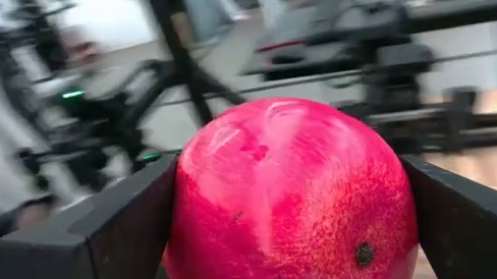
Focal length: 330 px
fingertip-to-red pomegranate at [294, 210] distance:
1.2in.
